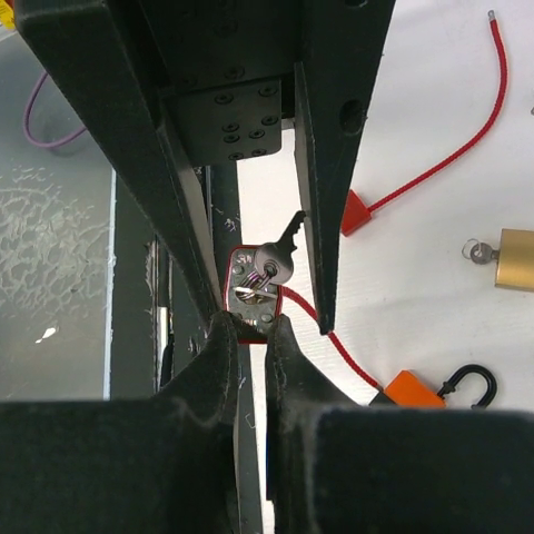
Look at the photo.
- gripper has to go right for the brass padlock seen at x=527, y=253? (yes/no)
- Yes
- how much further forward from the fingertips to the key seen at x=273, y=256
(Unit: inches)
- About 0.8 inches
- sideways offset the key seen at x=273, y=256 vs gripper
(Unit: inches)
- Right: 0.2 inches
